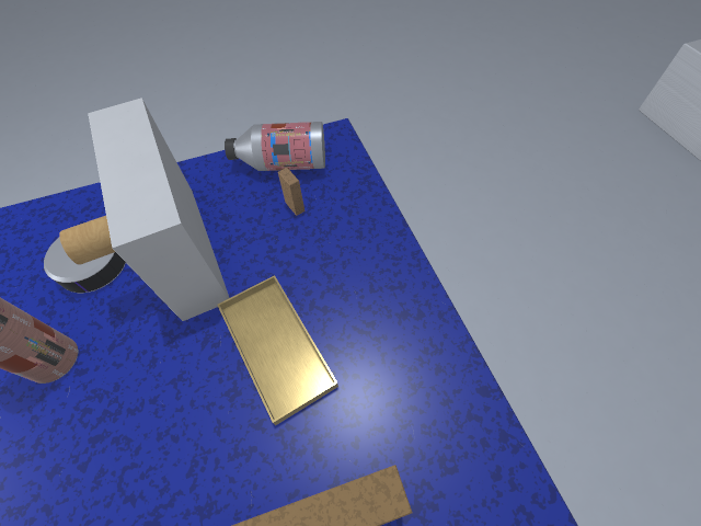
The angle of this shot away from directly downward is 32 deg.
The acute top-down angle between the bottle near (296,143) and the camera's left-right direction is 2 deg.
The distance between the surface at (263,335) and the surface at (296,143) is 26.6 centimeters.
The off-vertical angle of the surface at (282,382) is 90 deg.
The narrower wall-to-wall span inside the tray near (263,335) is 7.0 centimeters.
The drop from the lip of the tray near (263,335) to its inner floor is 1.3 centimeters.
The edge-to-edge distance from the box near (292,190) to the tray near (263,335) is 10.5 centimeters.
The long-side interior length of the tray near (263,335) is 14.8 centimeters.
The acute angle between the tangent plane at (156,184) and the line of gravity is 90 deg.
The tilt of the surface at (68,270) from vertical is 90 deg.
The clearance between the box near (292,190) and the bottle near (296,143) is 3.8 centimeters.
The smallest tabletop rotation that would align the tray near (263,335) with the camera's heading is 29 deg.
